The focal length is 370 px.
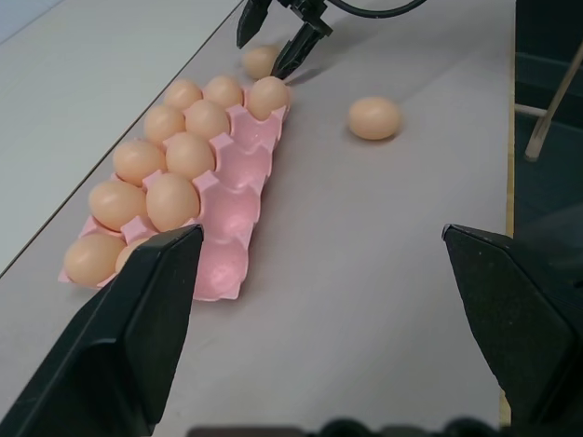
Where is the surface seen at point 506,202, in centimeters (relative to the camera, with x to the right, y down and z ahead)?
(16.0, -1.2, 27.1)

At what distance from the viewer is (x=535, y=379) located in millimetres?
67

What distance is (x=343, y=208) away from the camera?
288 mm

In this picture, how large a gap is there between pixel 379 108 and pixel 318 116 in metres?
0.073

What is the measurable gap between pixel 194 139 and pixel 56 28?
20.14 inches

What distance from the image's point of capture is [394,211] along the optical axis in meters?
0.279

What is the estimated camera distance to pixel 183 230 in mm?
95

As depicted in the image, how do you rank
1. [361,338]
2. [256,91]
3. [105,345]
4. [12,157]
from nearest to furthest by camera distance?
[105,345] < [361,338] < [256,91] < [12,157]

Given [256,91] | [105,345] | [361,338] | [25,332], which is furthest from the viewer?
[256,91]

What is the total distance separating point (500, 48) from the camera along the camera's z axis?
1.274 ft

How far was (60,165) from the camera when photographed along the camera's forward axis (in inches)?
14.96

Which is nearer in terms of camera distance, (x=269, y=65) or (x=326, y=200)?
(x=326, y=200)

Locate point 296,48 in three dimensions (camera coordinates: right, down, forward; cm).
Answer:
(0.5, -17.6, 37.8)

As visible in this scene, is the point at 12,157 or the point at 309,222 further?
the point at 12,157

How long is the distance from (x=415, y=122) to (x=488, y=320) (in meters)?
0.283

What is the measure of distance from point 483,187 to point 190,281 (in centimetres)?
26.1

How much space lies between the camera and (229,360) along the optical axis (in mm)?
230

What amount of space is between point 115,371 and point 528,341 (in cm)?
7.5

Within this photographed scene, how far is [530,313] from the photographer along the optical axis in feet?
0.227

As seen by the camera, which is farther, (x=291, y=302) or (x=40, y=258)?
(x=40, y=258)

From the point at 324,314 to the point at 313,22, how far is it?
0.936 feet

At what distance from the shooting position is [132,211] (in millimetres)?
278

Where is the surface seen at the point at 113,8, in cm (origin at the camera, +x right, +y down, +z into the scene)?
(-30.5, -36.0, 61.8)
